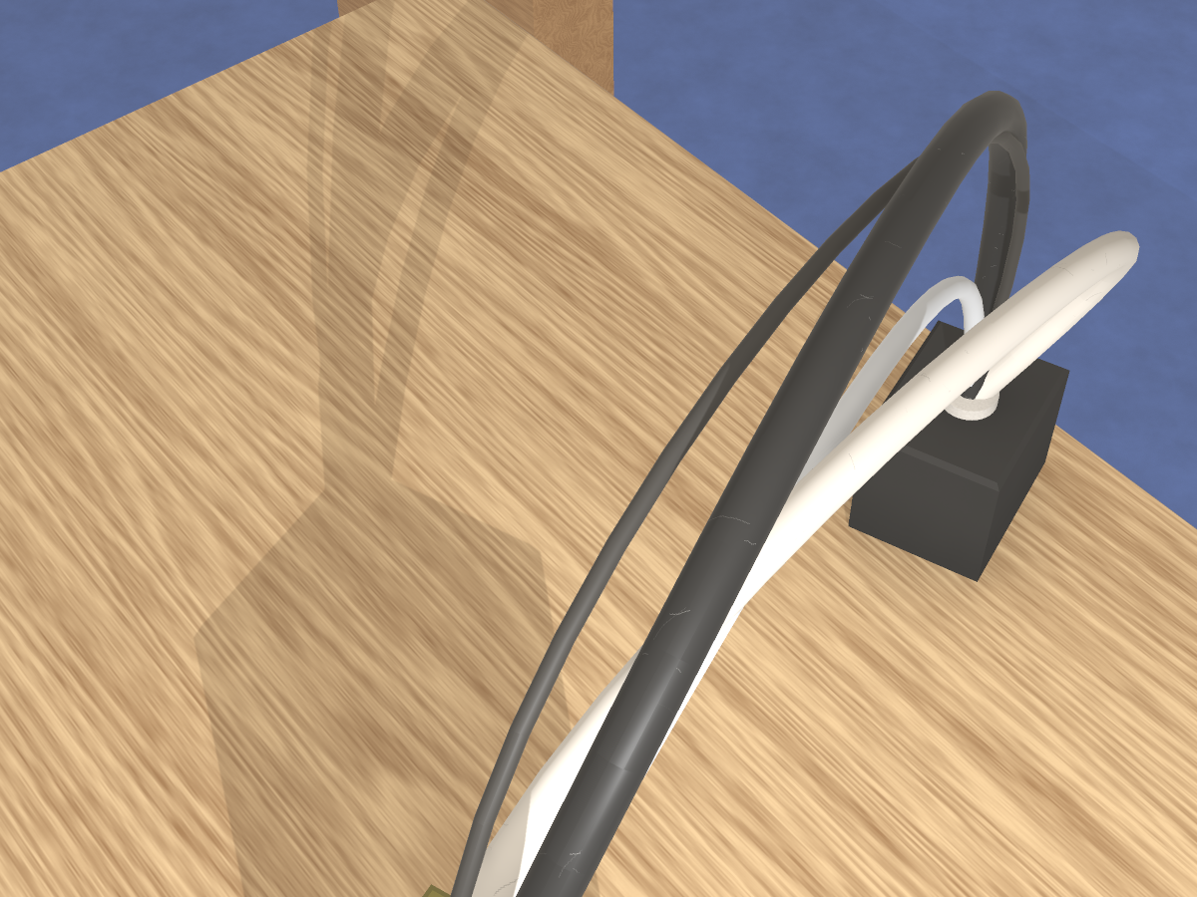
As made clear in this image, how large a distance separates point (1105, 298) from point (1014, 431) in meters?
1.14

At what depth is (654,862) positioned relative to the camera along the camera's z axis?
61.6cm

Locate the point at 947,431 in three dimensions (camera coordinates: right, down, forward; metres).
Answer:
(0.131, -0.007, 0.668)

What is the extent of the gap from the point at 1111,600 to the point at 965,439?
3.55 inches

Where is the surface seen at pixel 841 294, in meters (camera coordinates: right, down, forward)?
(0.050, -0.032, 0.369)

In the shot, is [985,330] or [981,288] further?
[981,288]

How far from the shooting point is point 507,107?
0.90m

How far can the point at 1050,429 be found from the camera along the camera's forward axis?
0.71 metres

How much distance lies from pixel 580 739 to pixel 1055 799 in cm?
29.1

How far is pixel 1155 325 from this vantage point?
172.1 centimetres

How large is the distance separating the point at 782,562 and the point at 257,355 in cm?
41.3

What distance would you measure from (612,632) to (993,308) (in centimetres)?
18.7

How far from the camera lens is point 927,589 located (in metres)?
0.69

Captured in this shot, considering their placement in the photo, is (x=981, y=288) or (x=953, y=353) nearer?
(x=953, y=353)

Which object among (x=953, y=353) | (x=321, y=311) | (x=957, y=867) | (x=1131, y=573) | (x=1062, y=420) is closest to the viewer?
(x=953, y=353)

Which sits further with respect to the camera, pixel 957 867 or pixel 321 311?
pixel 321 311

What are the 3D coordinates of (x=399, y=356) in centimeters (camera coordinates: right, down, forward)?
(-8.7, -4.0, 78.0)

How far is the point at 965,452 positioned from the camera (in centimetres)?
66.1

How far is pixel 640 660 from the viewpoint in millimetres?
336

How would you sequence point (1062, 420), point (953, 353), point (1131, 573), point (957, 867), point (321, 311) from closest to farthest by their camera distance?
point (953, 353) < point (957, 867) < point (1131, 573) < point (321, 311) < point (1062, 420)

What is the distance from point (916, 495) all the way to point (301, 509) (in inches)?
9.68

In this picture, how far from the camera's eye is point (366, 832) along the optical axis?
62.5 centimetres

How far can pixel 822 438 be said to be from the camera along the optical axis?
452 millimetres
